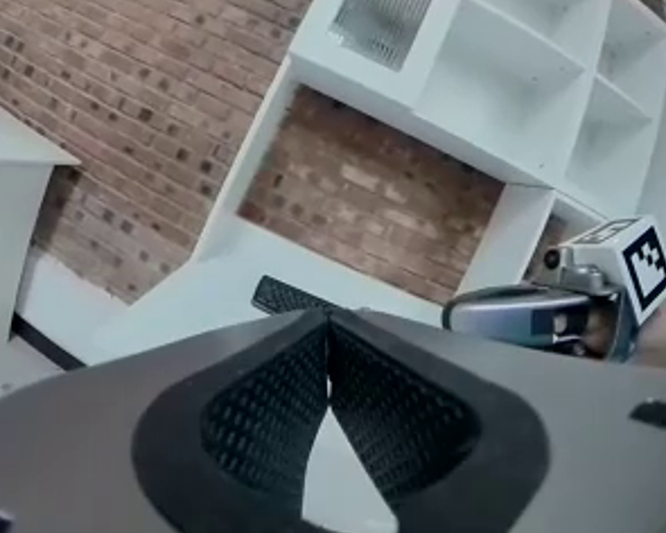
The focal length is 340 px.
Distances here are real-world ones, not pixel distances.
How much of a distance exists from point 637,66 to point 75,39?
1.901 metres

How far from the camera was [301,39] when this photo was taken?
1.914 feet

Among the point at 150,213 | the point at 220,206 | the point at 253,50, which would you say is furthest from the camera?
the point at 150,213

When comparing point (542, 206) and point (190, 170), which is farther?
point (190, 170)

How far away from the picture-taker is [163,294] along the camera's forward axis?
0.575 m

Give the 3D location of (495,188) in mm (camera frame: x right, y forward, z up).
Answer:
(526, 1024, 227)

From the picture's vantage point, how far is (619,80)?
0.825 meters

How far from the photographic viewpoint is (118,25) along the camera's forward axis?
31.65 inches

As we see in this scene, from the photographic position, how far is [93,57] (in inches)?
32.75

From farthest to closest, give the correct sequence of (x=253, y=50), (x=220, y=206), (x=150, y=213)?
(x=150, y=213), (x=253, y=50), (x=220, y=206)

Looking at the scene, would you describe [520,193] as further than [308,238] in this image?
No

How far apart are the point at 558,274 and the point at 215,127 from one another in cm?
95.0

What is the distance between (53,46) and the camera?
806mm

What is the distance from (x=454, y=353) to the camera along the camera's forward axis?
0.276 feet

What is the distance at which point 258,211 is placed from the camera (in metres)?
1.007

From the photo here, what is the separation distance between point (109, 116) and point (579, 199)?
1.378 meters

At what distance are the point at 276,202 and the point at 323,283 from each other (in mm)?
278

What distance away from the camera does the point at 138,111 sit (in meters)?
0.899

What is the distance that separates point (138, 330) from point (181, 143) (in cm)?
68.7

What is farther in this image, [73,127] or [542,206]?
[73,127]

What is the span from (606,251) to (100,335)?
0.549 metres

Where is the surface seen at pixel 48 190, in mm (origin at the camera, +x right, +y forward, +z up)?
(-982, 961, 193)

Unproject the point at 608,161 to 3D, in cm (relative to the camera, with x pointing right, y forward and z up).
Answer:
(85.0, 85.3, 26.1)
